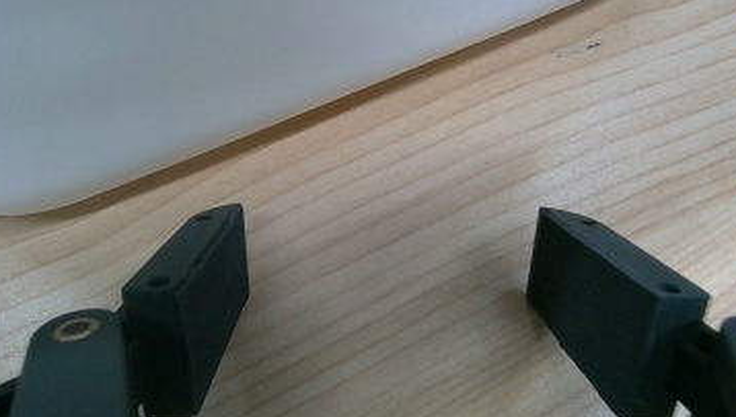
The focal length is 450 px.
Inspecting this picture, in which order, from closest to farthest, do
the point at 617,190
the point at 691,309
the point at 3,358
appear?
the point at 691,309 < the point at 3,358 < the point at 617,190

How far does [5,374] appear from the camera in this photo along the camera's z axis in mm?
91

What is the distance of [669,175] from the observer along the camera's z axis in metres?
0.125

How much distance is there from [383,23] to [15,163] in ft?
0.285

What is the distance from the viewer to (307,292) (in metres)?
0.104

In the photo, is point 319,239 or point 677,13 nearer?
point 319,239

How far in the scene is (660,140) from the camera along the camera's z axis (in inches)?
5.18

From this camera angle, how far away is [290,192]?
0.117m

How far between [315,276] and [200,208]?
1.41 inches

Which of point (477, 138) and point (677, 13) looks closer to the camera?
point (477, 138)

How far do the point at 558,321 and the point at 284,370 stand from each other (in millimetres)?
56

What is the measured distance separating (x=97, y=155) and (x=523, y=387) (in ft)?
0.346

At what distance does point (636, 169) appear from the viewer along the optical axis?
0.126 meters

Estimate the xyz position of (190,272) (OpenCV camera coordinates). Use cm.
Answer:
(-2.8, 1.0, 6.8)

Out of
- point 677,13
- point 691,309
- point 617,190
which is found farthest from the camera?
point 677,13

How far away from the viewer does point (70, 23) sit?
7.1 centimetres

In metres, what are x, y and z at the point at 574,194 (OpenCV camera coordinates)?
(0.055, -0.004, 0.121)

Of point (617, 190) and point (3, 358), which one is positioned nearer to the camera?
point (3, 358)

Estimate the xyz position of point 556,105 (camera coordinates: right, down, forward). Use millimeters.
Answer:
(56, -31, 136)

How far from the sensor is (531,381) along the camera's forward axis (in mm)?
97

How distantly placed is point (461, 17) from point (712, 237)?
8.6cm

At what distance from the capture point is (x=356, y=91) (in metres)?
0.123

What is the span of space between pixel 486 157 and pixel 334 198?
0.044m
